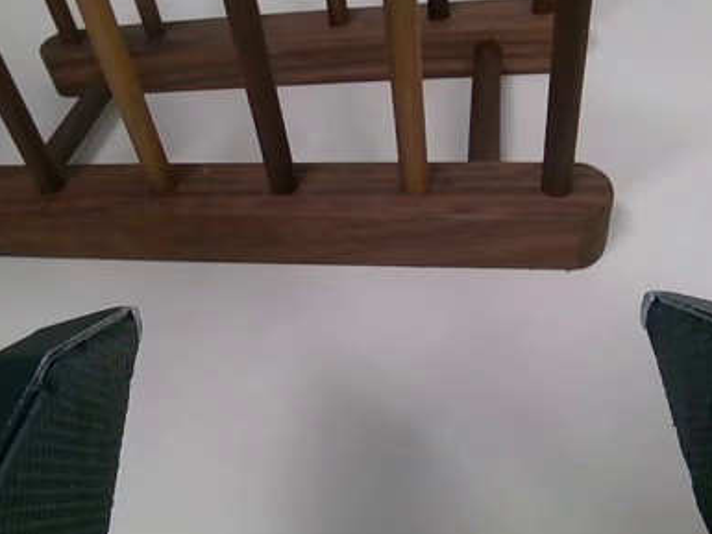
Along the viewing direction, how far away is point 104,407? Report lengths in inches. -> 3.4 inches
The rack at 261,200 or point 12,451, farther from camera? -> the rack at 261,200
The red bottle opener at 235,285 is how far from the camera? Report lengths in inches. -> no red bottle opener in this image
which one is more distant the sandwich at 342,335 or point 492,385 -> not visible
